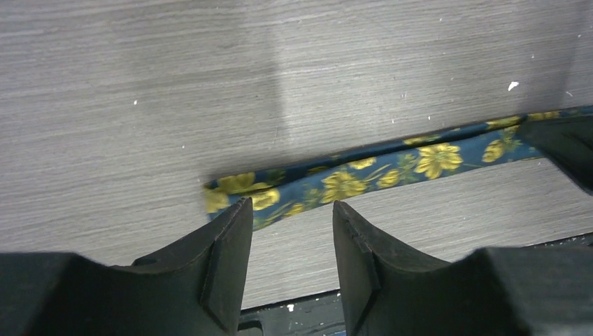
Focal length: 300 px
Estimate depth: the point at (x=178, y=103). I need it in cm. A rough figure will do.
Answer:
Looks like 22 centimeters.
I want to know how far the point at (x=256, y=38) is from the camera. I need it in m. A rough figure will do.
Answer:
0.22 meters from the camera.
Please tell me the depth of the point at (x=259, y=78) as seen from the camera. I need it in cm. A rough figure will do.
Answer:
23 centimeters.
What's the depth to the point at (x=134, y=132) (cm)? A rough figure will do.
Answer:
Roughly 22 centimeters from the viewpoint.
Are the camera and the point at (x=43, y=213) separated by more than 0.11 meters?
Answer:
yes
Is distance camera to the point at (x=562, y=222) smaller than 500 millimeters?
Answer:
yes
